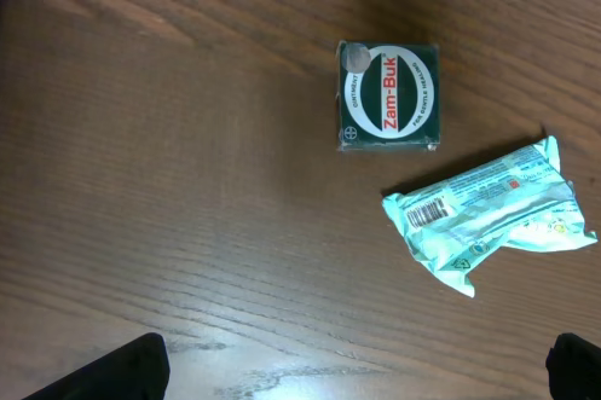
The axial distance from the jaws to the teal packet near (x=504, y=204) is 14.9 cm.
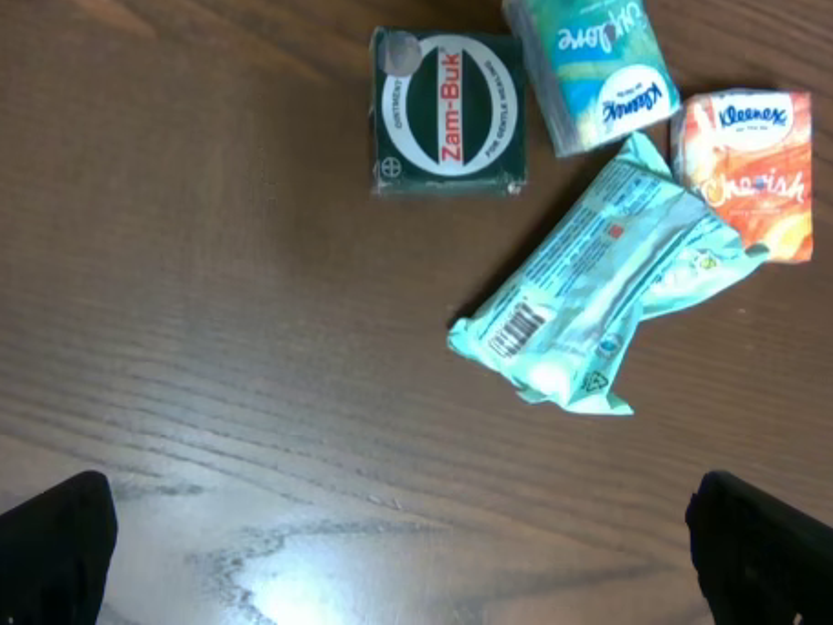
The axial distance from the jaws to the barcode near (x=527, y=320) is 14.5 cm.
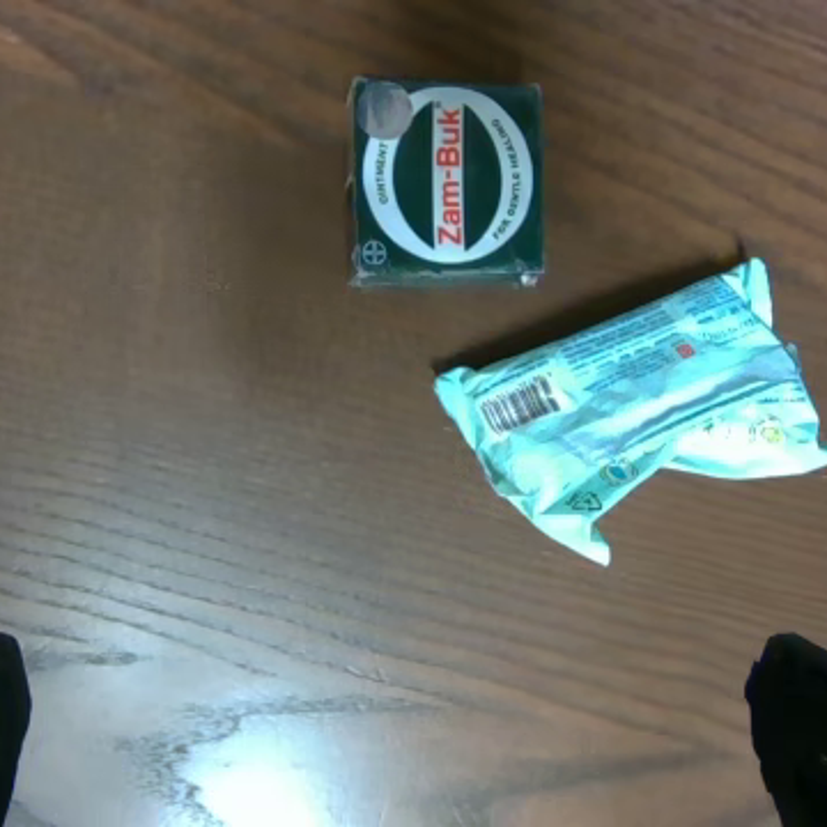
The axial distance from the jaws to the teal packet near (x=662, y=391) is 14.9 cm.
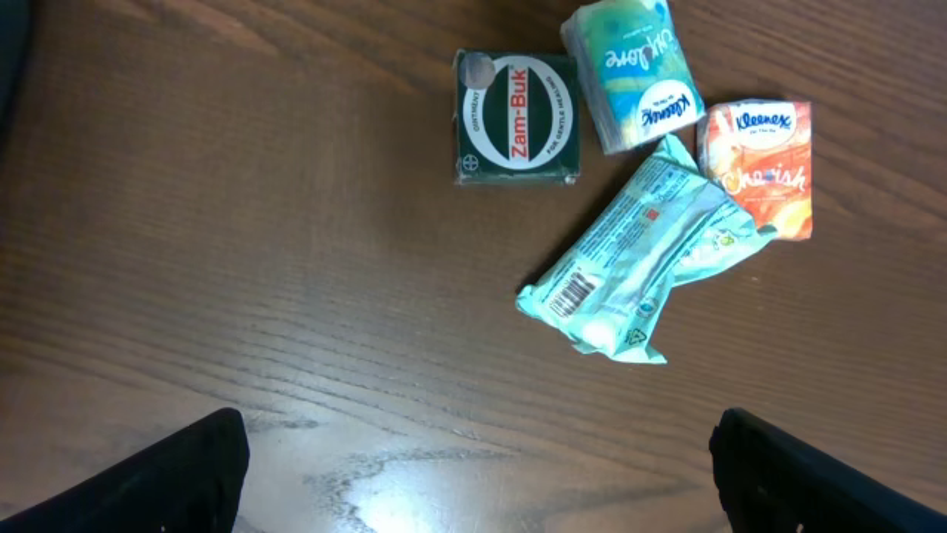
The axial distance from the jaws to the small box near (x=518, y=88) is 18.2 cm.
